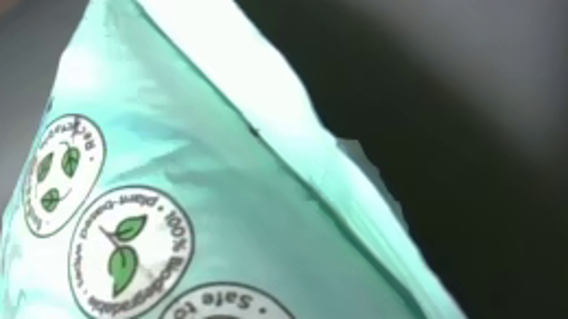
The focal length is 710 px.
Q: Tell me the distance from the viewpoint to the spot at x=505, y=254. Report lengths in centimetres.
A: 12.7 centimetres
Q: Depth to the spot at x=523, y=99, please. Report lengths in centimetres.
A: 12.9 centimetres
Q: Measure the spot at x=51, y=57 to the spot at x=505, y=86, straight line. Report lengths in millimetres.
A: 85 millimetres
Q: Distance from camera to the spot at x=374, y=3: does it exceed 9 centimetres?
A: yep
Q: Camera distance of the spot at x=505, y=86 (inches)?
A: 5.1 inches
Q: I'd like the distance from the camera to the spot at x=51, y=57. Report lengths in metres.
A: 0.142 metres
